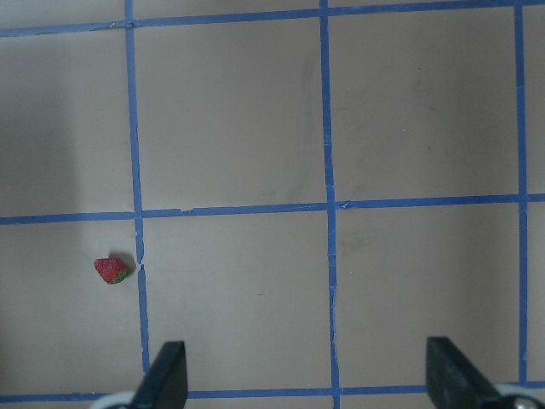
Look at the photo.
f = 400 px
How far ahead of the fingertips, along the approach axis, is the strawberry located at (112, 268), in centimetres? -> 31.1 cm in the pointing direction.
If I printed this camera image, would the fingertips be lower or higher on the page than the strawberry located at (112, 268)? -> In the camera image, the fingertips appear lower than the strawberry located at (112, 268).
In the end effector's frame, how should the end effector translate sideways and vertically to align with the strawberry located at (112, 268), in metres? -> Move the gripper 0.210 m to the left and 0.051 m down.
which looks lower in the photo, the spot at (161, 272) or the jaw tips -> In the photo, the jaw tips appear lower than the spot at (161, 272).
